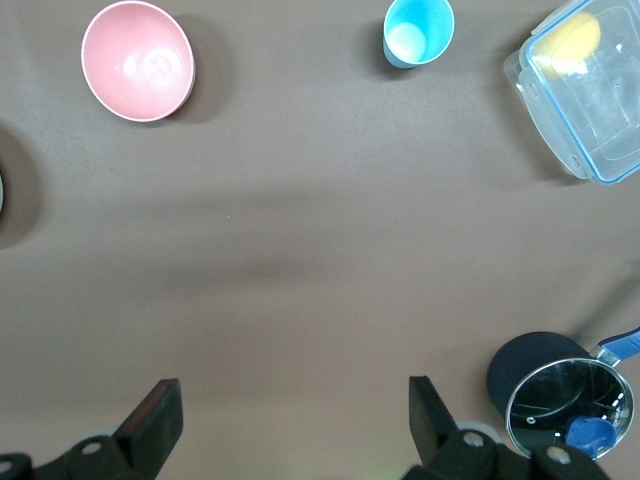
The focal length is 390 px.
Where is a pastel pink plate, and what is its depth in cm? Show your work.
Location: (138, 65)
Opposite edges: (89, 85), (185, 37)
Apparent size = sqrt((185 - 89)^2 + (85 - 37)^2) = 107 px
Actual size: about 13.4 cm
Depth = focal length * actual size / apparent size = 390 * 13.4 / 107 = 48.8 cm
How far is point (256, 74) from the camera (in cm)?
51.4
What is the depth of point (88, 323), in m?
0.606
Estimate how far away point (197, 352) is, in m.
0.612
